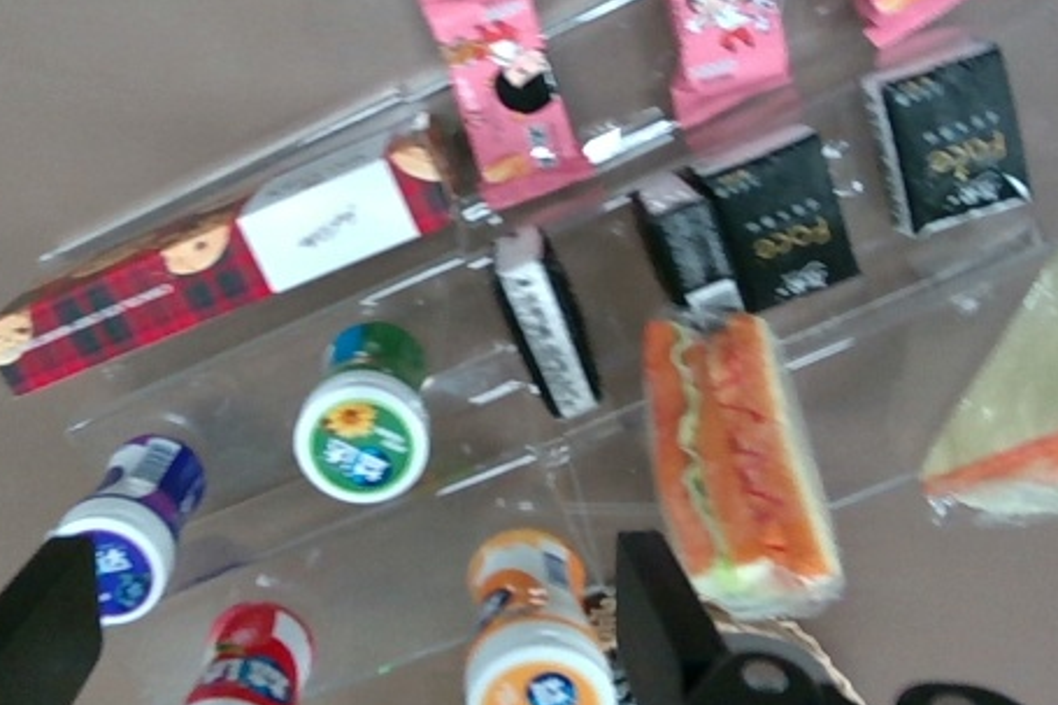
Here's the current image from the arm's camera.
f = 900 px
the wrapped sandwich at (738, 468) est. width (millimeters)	56
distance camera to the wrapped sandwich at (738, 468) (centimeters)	31.1
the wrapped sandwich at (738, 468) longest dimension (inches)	4.4
